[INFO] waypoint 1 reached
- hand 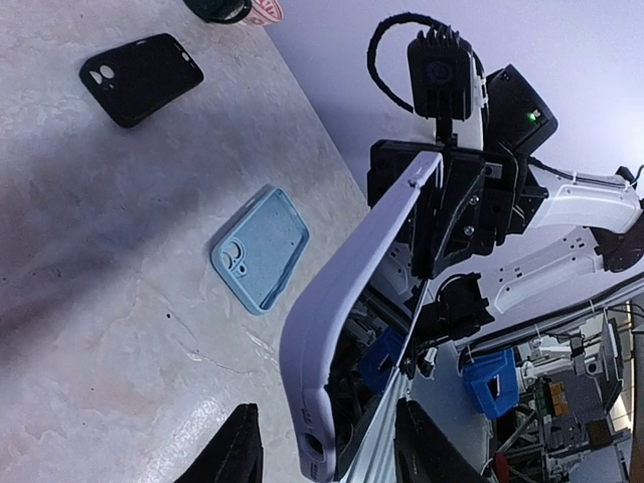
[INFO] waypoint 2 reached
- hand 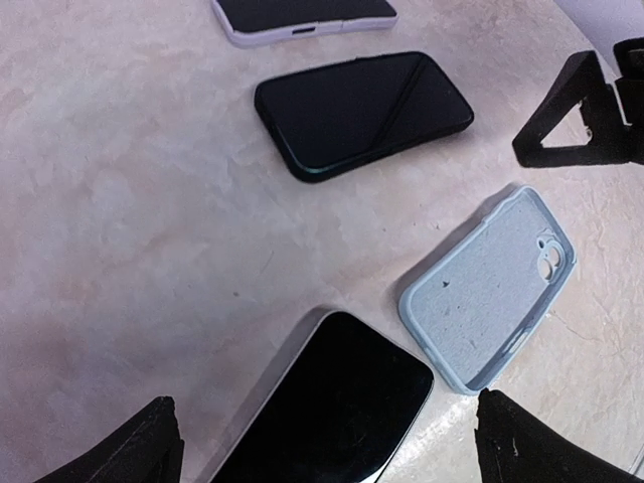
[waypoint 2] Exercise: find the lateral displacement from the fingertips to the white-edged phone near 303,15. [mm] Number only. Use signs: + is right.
-15
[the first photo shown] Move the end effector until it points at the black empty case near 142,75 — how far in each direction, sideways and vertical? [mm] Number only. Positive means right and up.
[-171, 105]
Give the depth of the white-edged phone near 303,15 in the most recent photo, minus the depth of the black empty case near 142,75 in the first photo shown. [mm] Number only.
-50
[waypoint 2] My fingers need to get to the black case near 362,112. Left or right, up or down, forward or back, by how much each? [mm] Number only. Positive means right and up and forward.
[25, 67, 165]
